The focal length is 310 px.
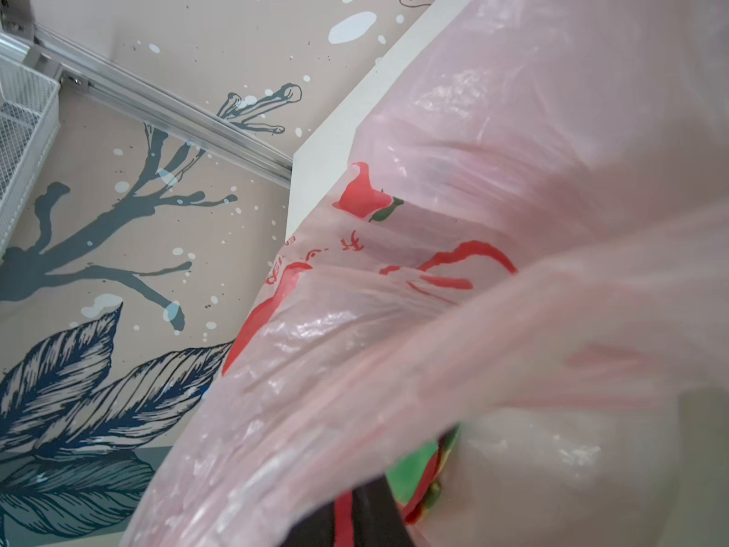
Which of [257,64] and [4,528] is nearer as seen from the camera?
[4,528]

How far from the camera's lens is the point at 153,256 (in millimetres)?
435

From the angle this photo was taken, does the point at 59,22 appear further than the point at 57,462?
Yes

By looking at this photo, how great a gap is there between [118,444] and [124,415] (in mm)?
32

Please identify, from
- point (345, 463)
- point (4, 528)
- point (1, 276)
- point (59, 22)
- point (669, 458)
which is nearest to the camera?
point (345, 463)

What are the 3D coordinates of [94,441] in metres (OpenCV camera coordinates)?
(-0.330, 0.191, 0.352)

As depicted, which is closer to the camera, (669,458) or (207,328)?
(669,458)

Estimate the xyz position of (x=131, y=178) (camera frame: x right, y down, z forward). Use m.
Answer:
(-0.353, -0.134, 0.436)

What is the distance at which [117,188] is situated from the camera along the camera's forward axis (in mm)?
422

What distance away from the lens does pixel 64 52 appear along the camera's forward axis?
1.269 feet

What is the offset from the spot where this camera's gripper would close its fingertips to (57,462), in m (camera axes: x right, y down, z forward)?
(-0.344, 0.154, 0.233)

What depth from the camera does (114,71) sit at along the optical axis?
420 mm

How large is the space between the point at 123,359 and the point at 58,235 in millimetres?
172

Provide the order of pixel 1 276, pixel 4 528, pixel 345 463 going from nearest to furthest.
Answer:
pixel 345 463
pixel 4 528
pixel 1 276

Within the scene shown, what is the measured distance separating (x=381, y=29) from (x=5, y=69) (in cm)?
42.7

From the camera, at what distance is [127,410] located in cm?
37.9

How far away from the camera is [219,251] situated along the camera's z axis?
50.3 cm

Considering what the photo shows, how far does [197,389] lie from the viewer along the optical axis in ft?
1.436

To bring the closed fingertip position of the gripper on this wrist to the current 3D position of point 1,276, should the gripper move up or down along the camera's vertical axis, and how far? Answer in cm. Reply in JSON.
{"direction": "up", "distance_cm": 4.6}

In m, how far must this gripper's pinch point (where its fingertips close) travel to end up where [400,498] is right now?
0.121

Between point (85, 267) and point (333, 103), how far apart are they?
16.45 inches

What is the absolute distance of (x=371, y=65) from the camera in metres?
0.431

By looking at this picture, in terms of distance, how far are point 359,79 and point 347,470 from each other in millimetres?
487

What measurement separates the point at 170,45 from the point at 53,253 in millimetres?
302

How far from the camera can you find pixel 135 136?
45.1cm

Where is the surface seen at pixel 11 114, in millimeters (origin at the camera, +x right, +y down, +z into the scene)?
(-417, -176, 329)

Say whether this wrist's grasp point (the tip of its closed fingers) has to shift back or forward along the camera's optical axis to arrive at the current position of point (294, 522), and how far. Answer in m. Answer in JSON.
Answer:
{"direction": "back", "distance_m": 0.034}
